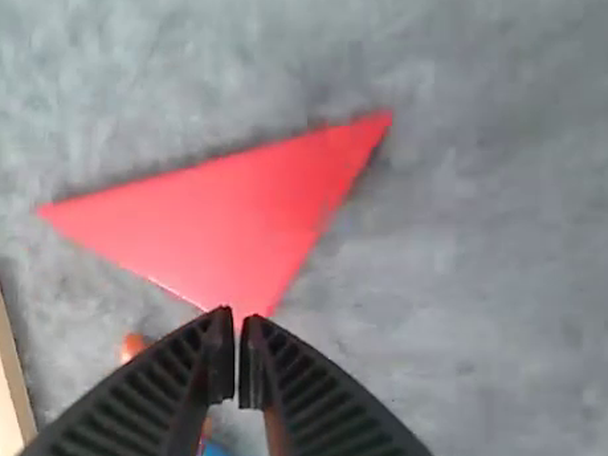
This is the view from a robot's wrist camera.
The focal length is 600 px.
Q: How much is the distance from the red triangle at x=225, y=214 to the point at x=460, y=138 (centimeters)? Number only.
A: 6.1
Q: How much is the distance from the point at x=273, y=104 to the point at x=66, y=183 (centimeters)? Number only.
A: 5.8
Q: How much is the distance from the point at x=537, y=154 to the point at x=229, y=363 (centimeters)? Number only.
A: 9.1
